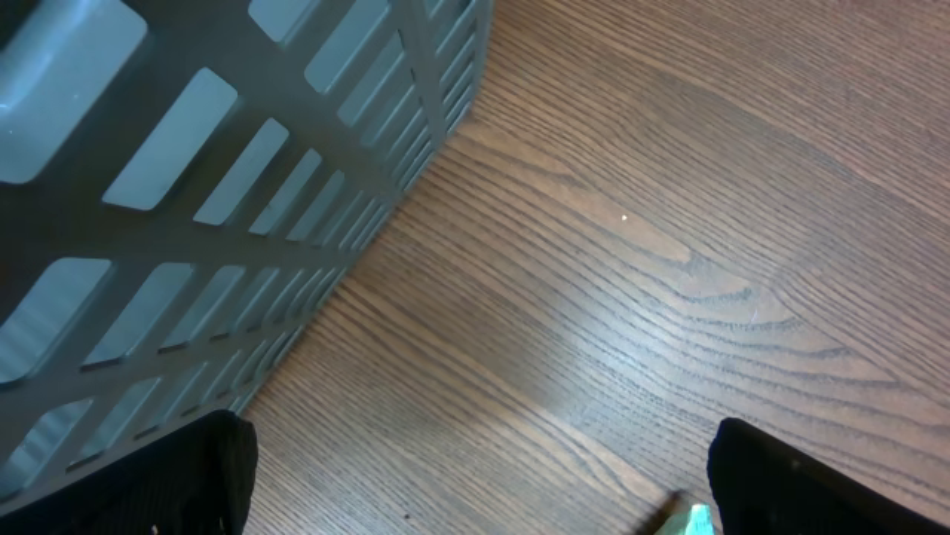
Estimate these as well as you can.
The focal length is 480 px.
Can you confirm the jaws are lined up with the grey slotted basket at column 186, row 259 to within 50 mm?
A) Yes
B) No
B

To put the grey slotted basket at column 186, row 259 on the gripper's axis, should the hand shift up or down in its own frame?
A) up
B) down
A

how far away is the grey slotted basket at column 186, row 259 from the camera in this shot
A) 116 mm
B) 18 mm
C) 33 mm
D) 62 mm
A

